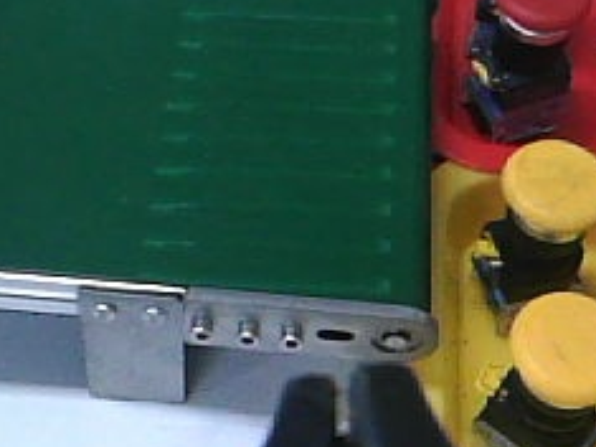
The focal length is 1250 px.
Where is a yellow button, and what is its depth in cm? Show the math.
Pixel: (566, 336)
Opposite edges: (571, 293), (571, 407)
Size in the image = 407 - 293 = 114 px
True size: about 3.6 cm
Distance from the camera = focal length * true size / size in the image = 1250 * 3.6 / 114 = 39.5 cm
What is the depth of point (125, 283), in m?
0.389
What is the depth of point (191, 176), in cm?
41.8
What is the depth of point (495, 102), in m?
0.505
